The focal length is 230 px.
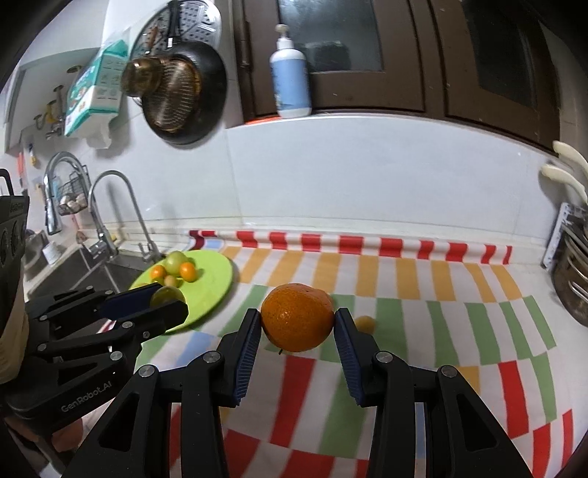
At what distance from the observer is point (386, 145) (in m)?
0.316

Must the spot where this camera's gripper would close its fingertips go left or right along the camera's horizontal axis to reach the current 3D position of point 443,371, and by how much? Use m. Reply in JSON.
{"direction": "right", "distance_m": 0.053}

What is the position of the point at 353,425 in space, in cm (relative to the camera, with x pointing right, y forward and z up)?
(5.5, 16.9, -16.9)

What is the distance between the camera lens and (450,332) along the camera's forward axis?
240 millimetres

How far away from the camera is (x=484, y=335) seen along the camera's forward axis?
218 mm

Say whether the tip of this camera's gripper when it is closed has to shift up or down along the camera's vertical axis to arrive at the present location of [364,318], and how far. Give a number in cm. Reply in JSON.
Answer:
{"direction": "down", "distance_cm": 4.4}

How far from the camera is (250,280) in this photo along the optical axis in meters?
0.380

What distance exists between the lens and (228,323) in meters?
0.301

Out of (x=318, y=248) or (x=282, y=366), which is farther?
(x=318, y=248)

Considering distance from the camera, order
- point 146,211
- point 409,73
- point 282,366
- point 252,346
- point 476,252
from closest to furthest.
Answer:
point 252,346 → point 282,366 → point 409,73 → point 476,252 → point 146,211

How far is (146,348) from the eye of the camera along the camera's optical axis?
0.259m

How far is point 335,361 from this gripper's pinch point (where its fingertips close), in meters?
0.148

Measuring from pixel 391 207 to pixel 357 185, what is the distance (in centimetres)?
7.3

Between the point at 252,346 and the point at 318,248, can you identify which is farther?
the point at 318,248

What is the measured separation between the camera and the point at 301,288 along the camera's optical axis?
0.395 feet

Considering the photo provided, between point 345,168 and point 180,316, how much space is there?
13.00 inches

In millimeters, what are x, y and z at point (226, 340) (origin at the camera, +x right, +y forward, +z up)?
(-31, 91, -38)

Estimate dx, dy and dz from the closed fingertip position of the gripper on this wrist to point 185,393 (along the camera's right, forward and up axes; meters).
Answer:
(-0.036, -0.074, -0.008)

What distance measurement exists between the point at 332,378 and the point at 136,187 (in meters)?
0.656

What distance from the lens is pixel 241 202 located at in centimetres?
44.9

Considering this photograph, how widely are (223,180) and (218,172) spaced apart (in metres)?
0.021

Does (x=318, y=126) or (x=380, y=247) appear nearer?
(x=318, y=126)

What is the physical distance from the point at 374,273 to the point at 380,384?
31.5 centimetres

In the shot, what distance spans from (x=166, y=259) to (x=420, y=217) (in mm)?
482

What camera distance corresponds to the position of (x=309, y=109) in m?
0.344

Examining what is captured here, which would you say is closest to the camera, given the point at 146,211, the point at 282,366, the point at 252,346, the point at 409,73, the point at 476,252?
the point at 252,346

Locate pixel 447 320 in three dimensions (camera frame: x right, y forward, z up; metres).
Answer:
(0.210, 0.257, -0.095)
